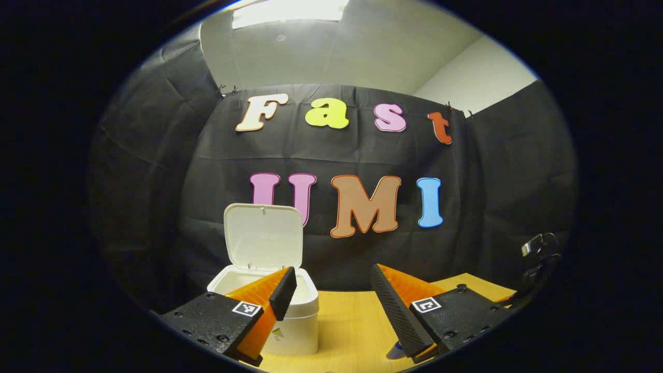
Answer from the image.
Prompt: Distance from camera: which is greater, point (422, 295) or point (308, 165)?
A) point (422, 295)
B) point (308, 165)
Response: B)

Prompt: Point (236, 165) from point (416, 144), distance?
A) 62.0 centimeters
B) 135.6 centimeters
C) 200.6 centimeters
D) 91.7 centimeters
Response: D)

Prompt: Can you tell if point (308, 190) is more than 43 centimeters away from the camera?
A) Yes
B) No
Response: A)

Prompt: Between point (308, 190) and point (422, 295), what's the distance?
A) 101.0 centimeters
B) 64.7 centimeters
Response: B)

Prompt: How far away does point (323, 95) sit from the point where this was shot?
A) 83.3 centimeters
B) 48.6 centimeters
Response: A)

